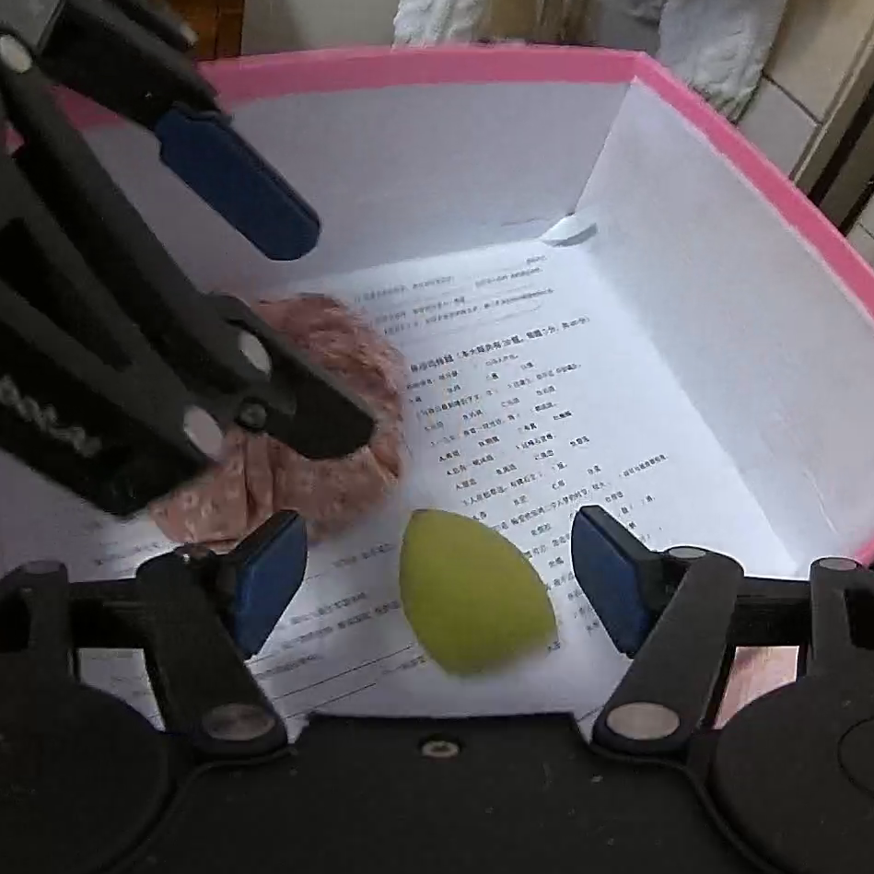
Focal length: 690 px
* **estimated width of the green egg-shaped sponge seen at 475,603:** 3.9 centimetres
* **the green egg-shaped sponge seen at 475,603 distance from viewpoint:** 18.6 centimetres
